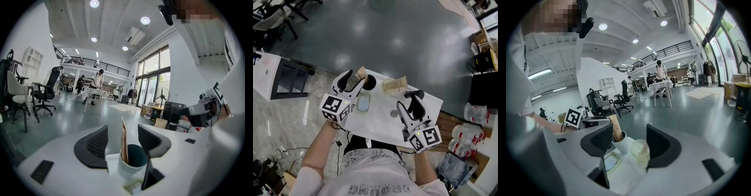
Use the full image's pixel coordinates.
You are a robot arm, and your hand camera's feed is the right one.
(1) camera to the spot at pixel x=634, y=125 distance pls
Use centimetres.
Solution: 114cm
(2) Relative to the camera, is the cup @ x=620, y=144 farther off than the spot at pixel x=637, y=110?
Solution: No
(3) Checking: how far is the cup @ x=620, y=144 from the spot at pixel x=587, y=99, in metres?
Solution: 2.88m
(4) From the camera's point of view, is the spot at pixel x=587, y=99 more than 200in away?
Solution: No
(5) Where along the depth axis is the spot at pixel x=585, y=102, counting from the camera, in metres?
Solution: 2.36m
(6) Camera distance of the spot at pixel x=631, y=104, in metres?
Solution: 2.81m
